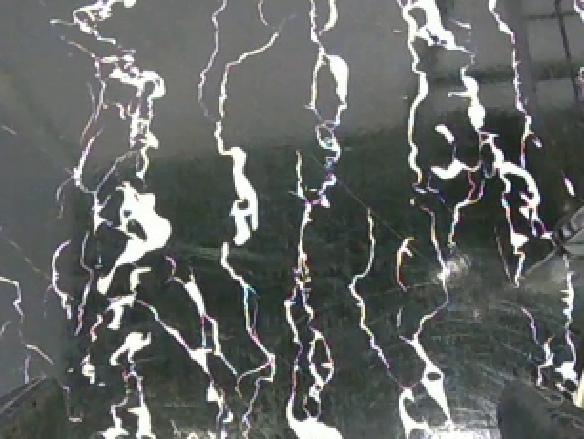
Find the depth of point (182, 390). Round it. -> 36 centimeters
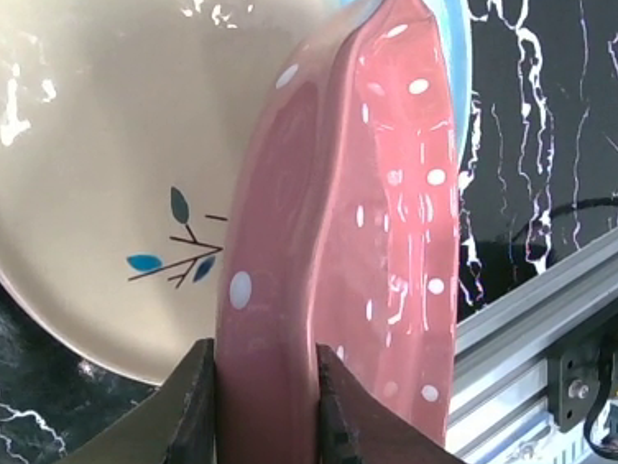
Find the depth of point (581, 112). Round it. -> 38 centimeters
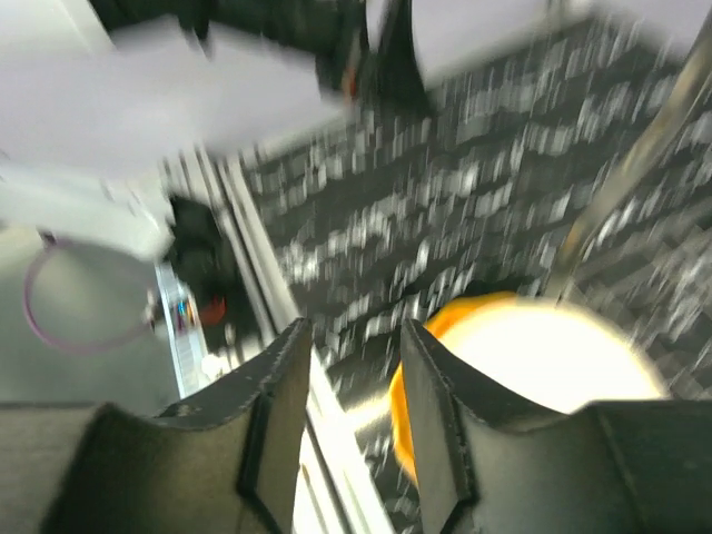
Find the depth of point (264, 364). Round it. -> 10 centimeters
